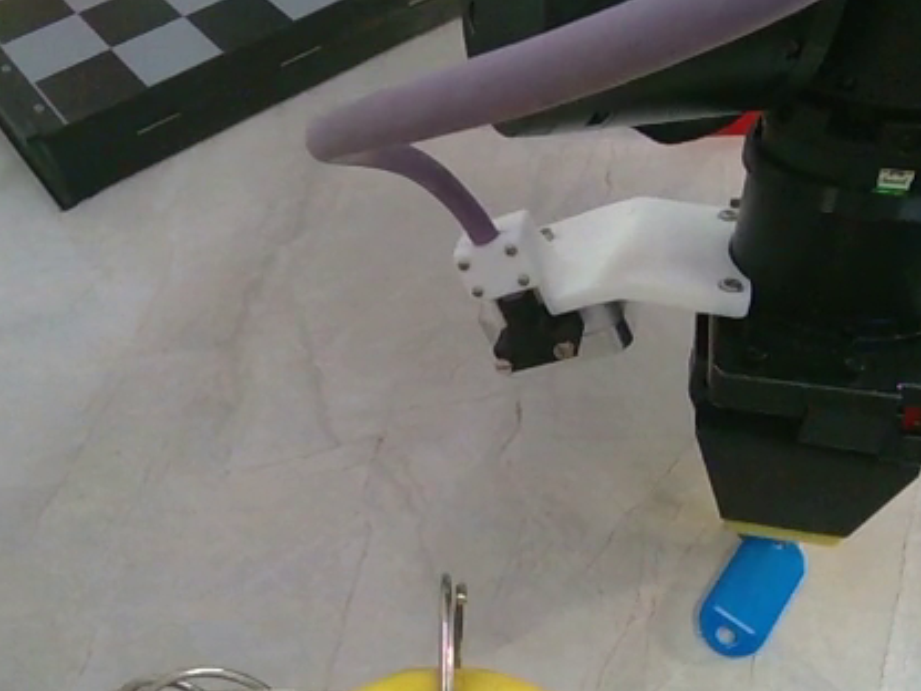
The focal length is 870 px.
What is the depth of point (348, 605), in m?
0.293
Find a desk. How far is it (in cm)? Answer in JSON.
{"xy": [78, 413], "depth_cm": 34.3}
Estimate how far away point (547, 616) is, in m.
0.287
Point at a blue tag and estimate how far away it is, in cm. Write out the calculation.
Location: (753, 594)
Edges: (719, 576), (783, 615)
Size in the image = sqrt((783 - 719)^2 + (615 - 576)^2) = 75 px
True size ≈ 2.3 cm
Depth = focal length * true size / size in the image = 870 * 2.3 / 75 = 26.7 cm
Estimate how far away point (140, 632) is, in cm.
29.0
